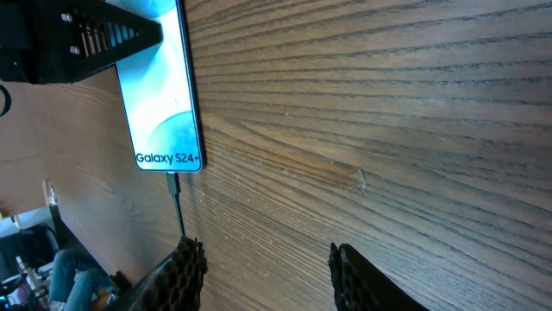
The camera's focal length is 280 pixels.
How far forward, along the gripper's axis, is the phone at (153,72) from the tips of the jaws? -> 186 mm
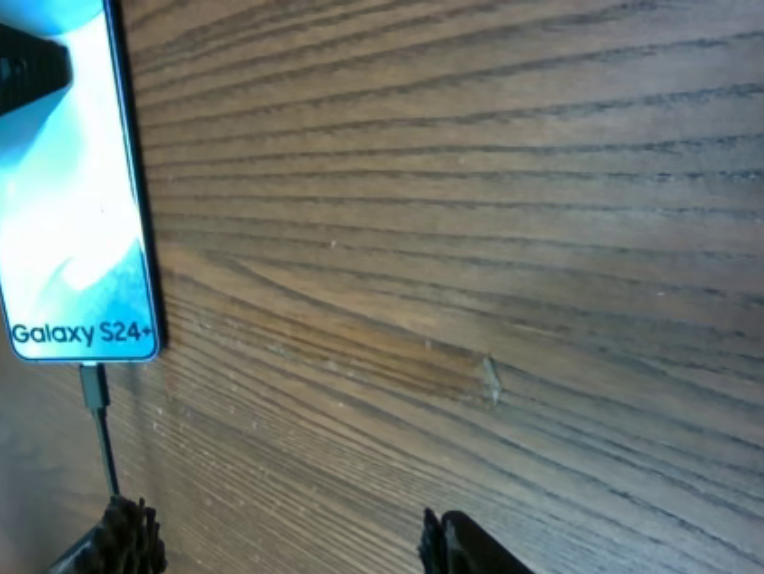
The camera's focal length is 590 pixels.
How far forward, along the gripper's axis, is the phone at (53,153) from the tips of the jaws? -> 183 mm
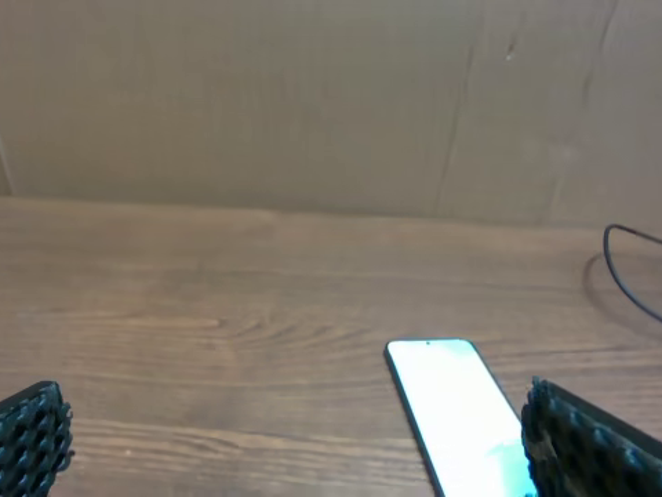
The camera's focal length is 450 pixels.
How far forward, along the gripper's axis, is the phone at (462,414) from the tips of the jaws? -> 160 mm
